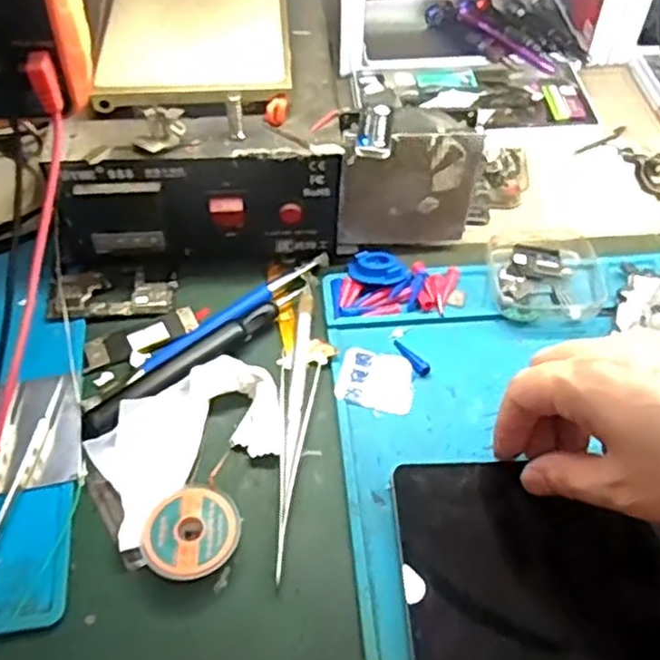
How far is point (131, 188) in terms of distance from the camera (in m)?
0.387

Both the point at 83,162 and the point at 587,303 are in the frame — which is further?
the point at 587,303

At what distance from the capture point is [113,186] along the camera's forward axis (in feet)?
1.265

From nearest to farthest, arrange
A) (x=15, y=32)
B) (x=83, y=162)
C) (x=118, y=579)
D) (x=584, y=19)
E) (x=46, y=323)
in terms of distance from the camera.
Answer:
(x=15, y=32) → (x=118, y=579) → (x=83, y=162) → (x=46, y=323) → (x=584, y=19)

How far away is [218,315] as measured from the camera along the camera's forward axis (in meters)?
0.412

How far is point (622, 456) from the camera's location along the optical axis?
0.893 ft

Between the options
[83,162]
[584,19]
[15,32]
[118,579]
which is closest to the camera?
[15,32]

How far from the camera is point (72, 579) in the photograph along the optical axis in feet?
1.045

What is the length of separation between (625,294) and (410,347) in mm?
132

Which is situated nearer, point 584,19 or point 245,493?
point 245,493

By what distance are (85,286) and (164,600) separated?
19.7cm

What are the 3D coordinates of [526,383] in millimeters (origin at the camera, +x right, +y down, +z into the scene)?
(84, 23, 309)

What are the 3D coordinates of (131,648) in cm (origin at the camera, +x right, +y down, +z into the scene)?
(-8.5, 13.6, 30.4)

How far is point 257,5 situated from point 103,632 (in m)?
0.367

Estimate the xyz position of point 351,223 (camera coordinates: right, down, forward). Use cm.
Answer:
(1.3, -6.5, 43.4)

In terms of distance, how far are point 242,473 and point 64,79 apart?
0.658ft

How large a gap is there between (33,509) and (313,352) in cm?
16.3

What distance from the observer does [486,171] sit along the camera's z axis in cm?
48.4

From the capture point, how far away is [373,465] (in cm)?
35.8

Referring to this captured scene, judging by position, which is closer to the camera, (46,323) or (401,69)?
(46,323)

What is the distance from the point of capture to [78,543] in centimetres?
33.0

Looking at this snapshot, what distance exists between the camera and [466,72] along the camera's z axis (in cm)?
56.9

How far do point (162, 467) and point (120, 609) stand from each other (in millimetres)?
69
